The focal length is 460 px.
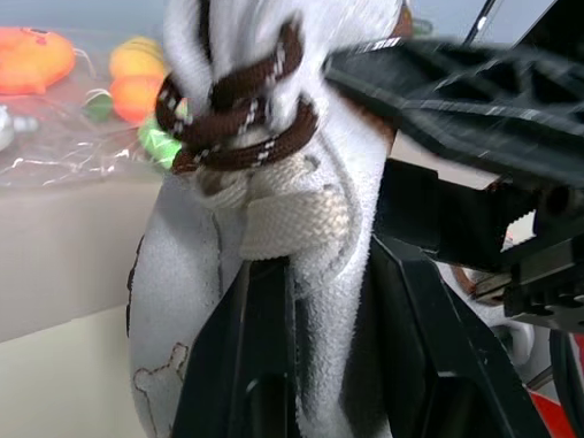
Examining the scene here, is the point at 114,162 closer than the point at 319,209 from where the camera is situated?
No

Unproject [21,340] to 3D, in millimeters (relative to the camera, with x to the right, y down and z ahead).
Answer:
(-148, 67, 246)

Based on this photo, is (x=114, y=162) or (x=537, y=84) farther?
(x=114, y=162)

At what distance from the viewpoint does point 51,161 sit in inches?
13.79

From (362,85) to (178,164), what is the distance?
0.04m

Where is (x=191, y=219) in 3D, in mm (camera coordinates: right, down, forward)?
(-23, 0, 103)

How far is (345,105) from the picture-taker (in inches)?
3.30

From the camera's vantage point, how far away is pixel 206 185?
8.4 centimetres

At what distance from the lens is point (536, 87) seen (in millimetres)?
86

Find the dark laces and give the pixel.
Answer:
(233, 122)

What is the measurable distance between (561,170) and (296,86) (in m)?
0.05

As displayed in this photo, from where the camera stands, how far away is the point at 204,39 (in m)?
0.08

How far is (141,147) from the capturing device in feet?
1.30

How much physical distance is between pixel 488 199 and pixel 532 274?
0.124 feet

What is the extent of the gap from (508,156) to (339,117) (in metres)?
0.03

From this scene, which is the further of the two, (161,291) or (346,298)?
(161,291)

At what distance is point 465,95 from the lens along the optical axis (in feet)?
0.27

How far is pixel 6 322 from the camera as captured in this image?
0.830 ft
